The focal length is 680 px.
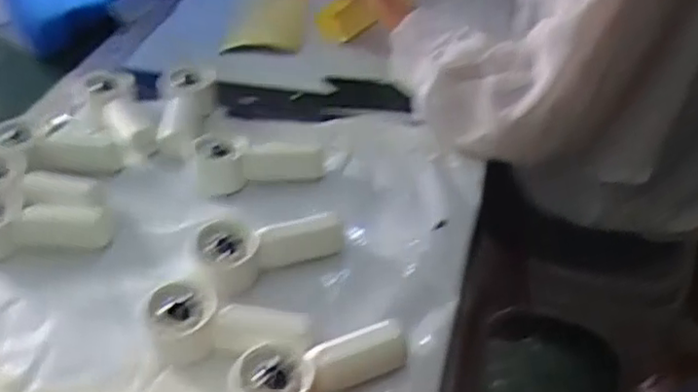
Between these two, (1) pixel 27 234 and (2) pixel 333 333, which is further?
(1) pixel 27 234

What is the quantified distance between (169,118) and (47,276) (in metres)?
0.19

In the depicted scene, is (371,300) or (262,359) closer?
(262,359)

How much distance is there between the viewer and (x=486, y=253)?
2.563 ft

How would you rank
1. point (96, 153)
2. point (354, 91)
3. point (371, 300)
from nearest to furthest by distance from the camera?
point (371, 300), point (96, 153), point (354, 91)

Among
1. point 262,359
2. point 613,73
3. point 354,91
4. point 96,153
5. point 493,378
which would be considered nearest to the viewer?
point 262,359

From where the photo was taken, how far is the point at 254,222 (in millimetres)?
567

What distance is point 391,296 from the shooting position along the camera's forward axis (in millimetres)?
488

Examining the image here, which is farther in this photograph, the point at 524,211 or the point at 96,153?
the point at 524,211

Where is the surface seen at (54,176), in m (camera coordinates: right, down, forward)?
(-0.238, -0.016, 0.548)

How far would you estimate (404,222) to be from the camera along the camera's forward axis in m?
0.53

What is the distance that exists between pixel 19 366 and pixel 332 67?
398 millimetres

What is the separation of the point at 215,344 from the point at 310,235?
0.358ft

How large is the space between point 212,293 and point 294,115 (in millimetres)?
246

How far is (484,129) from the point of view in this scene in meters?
0.57

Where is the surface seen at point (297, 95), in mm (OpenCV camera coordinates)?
(-53, -102, 689)

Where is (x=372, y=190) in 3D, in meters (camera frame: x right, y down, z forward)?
(0.020, -0.005, 0.569)

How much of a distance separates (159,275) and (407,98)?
288mm

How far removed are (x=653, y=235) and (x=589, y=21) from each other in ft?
1.12

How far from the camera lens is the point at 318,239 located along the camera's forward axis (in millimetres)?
500

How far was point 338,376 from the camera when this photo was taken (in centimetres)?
40.9

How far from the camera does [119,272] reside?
1.642 feet

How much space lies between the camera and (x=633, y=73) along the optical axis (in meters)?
0.54
